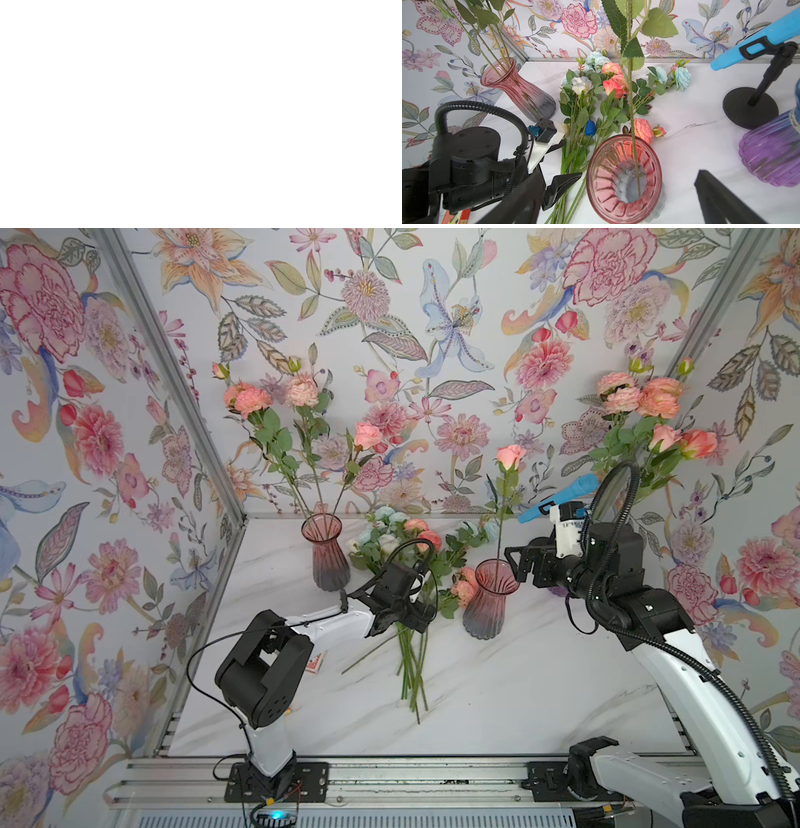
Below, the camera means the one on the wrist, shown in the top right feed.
Operator: The distance from the gripper fingertips to the stand at pixel (751, 108) is what? A rough figure will do.
Robot: Approximately 44 centimetres
Operator: Please estimate the fingertips' distance from the purple-blue vase at pixel (797, 145). A rough figure will do.
Robot: Approximately 31 centimetres
